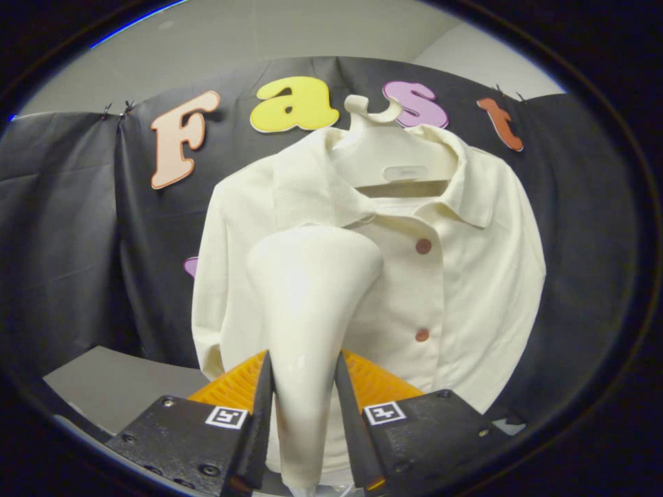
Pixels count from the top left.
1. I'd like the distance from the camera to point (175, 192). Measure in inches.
approx. 18.5 inches
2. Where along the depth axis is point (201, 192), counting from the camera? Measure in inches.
approx. 18.7 inches
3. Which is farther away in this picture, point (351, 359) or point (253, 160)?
point (253, 160)
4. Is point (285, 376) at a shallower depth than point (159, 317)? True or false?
true
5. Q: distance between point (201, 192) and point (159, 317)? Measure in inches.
approx. 17.3 inches
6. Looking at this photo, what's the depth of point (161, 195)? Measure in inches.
approx. 18.4 inches
